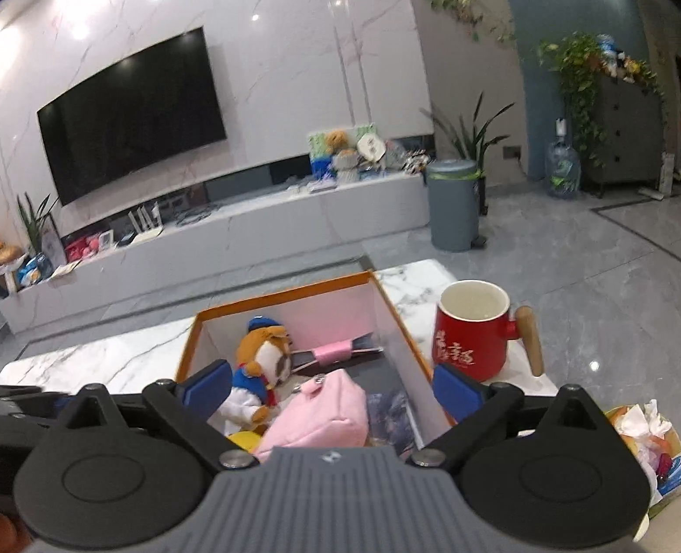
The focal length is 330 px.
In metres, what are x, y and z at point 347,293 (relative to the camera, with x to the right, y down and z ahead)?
(0.007, 0.019, 0.376)

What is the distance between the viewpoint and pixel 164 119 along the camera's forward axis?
1.435 m

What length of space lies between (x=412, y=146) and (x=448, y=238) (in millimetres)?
707

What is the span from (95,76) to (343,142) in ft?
5.077

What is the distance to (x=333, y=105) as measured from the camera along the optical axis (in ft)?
5.462

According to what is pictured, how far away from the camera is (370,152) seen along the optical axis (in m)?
1.728

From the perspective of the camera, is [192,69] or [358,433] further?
[192,69]

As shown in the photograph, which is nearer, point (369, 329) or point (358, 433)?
point (358, 433)

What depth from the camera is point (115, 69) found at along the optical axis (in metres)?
1.220

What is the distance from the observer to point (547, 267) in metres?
1.205

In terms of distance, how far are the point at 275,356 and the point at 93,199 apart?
6.803 feet

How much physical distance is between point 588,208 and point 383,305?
2.138 m

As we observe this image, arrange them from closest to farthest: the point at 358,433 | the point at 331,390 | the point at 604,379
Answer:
the point at 358,433 → the point at 331,390 → the point at 604,379

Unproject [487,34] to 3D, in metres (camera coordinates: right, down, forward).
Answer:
(0.948, -1.565, 1.514)

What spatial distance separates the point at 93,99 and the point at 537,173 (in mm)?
2926

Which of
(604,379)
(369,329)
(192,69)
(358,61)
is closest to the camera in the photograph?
(369,329)

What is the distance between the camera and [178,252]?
5.375ft

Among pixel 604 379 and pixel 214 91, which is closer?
pixel 604 379

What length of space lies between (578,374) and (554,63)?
207.3 cm

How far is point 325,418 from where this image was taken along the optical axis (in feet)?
0.677

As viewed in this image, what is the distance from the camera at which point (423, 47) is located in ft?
5.081

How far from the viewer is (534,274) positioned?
1183 millimetres

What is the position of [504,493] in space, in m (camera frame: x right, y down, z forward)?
(0.028, 0.037, 0.041)
